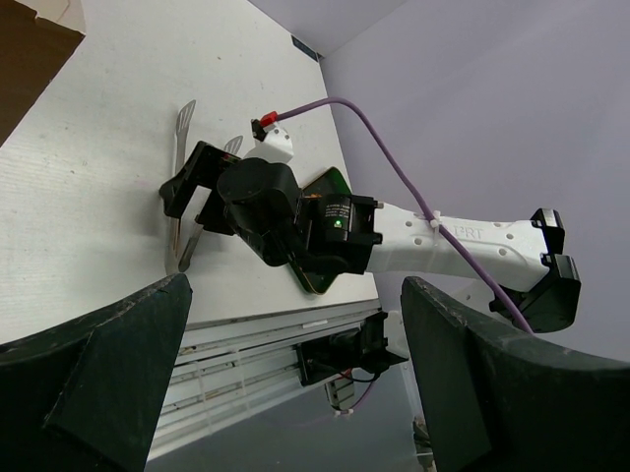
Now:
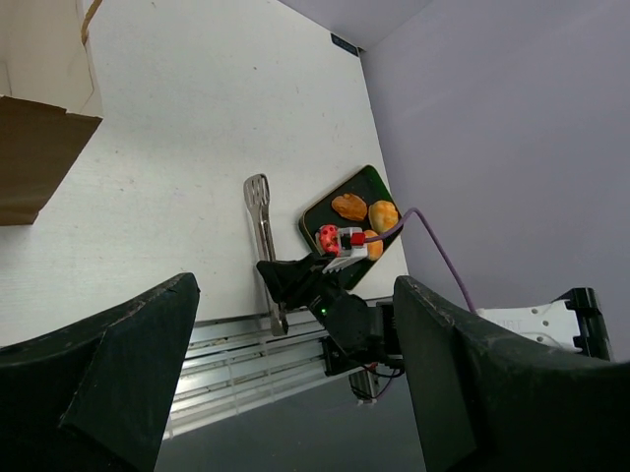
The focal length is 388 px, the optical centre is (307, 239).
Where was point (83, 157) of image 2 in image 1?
[24, 130]
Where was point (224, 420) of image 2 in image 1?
[196, 442]
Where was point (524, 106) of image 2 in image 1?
[482, 113]
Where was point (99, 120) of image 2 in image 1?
[81, 37]
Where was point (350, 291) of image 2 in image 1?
[322, 295]
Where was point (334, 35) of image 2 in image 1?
[294, 38]
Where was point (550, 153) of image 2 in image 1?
[508, 157]
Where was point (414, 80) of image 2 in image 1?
[374, 86]
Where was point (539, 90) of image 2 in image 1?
[496, 98]
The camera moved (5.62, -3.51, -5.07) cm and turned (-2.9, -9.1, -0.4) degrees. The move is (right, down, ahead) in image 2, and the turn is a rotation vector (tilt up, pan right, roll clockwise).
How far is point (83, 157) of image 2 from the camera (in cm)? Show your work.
In image 1: (24, 130)
Lens distortion: small
With the camera's turn undone = (24, 130) rotated by (2.9, 9.1, 0.4) degrees = (107, 118)
Disparity in y = 118 - 157 = -39 px
Pixels from centre = 118 - 239 = -121 px
Depth = (focal length · move down - pixels from centre · move ahead) / disparity = (388 · (-3.51) - (-121) · (-5.07)) / (-39) = (-1361.88 - 613.47) / (-39) = -1975.35 / (-39) = 50.6 cm
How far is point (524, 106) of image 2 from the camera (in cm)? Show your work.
In image 1: (482, 113)
Lens distortion: small
With the camera's turn undone = (482, 113) rotated by (2.9, 9.1, 0.4) degrees = (568, 80)
Disparity in x = 568 - 524 = 44 px
Pixels from centre = 568 - 307 = 261 px
Depth = (focal length · move right - pixels from centre · move ahead) / disparity = (388 · 5.62 - 261 · (-5.07)) / 44 = (2180.56 - (-1323.27)) / 44 = 3503.83 / 44 = 79.6 cm
